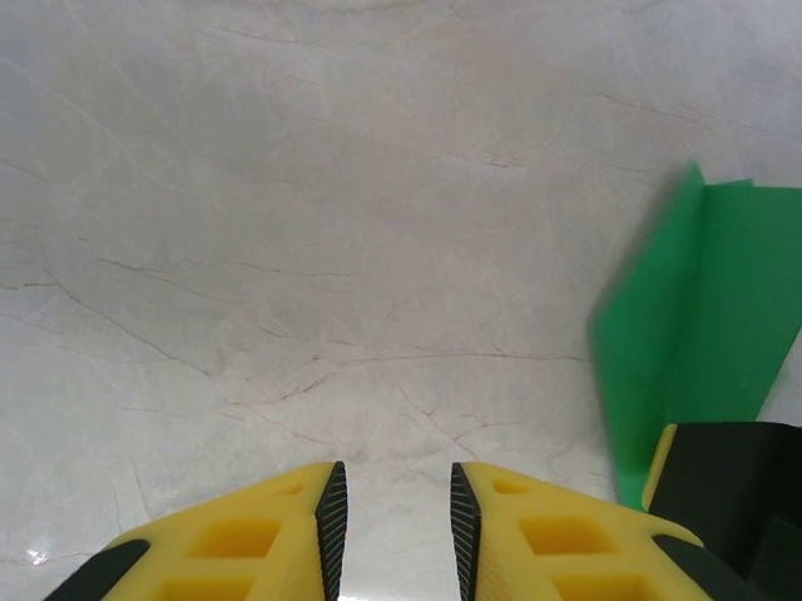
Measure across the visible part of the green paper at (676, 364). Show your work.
Actual size ~ 14.5 cm
Edges: (618, 485), (762, 188)
Apparent size = sqrt((762 - 618)**2 + (485 - 188)**2) = 330 px
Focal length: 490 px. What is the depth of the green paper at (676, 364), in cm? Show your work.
Distance = focal length * actual size / apparent size = 490 * 14.5 / 330 = 21.5 cm
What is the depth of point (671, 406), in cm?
21.9
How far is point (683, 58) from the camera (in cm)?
23.5
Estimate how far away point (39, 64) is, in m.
0.171
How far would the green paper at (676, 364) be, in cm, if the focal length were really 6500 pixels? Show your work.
Distance = focal length * actual size / apparent size = 6500 * 14.5 / 330 = 285.6 cm
